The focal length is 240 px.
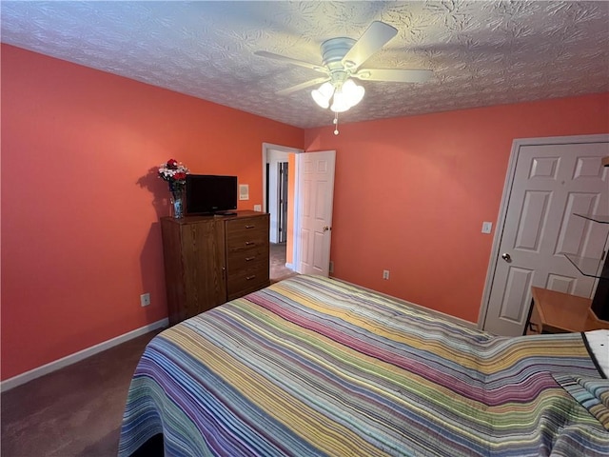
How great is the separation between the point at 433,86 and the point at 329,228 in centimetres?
214

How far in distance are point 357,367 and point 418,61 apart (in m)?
1.92

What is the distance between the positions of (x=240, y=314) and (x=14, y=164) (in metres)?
1.87

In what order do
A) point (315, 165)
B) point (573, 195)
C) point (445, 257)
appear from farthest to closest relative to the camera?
point (315, 165) > point (445, 257) > point (573, 195)

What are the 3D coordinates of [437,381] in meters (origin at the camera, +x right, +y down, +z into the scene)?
(0.57, 0.65, 1.01)

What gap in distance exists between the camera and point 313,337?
4.25 ft

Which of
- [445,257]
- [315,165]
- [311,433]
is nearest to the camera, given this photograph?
[311,433]

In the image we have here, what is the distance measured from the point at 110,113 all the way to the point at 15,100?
1.69 ft

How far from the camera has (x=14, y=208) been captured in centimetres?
165

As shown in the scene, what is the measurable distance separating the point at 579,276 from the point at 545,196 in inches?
30.3

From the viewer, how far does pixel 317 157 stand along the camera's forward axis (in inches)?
143

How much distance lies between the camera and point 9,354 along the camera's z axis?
1718 mm

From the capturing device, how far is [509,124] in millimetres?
2314

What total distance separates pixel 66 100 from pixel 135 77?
0.54m

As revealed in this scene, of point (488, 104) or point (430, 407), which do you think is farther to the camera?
point (488, 104)

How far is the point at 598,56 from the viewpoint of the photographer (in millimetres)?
1423

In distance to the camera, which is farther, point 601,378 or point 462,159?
point 462,159

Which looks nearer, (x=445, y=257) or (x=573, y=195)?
(x=573, y=195)

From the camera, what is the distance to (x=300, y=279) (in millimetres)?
2074

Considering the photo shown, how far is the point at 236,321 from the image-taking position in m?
1.42

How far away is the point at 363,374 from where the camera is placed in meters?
1.04

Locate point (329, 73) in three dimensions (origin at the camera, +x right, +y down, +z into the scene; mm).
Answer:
(153, -940, 1436)

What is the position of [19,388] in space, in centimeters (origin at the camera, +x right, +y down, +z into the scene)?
(-210, 118, 174)
